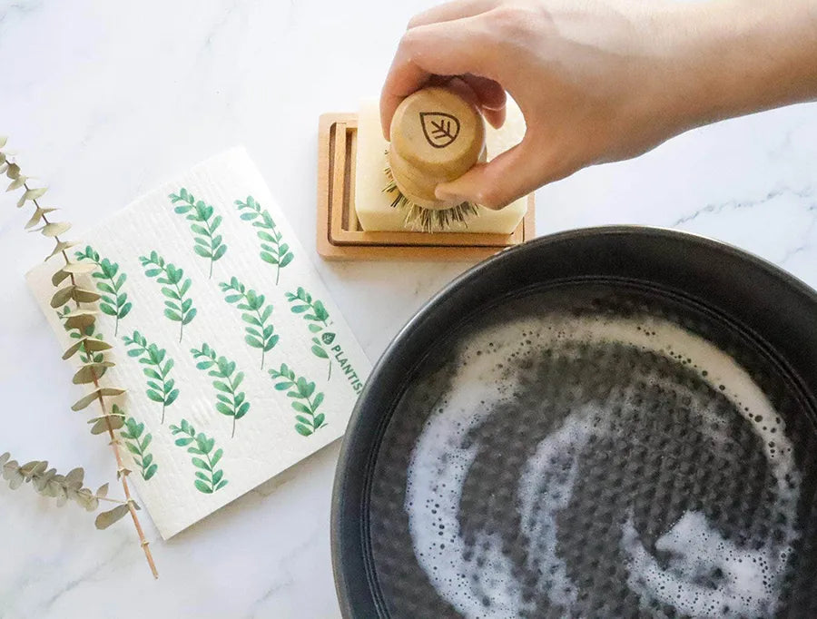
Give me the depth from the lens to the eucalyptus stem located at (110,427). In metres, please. 0.768 metres
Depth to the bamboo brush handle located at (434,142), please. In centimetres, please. 66.3 centimetres
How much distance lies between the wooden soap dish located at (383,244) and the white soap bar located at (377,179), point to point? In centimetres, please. 5.2 centimetres
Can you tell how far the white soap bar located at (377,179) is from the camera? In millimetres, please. 749 millimetres
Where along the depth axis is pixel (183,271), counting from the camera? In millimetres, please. 797 millimetres
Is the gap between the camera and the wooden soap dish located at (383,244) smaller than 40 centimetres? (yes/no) No
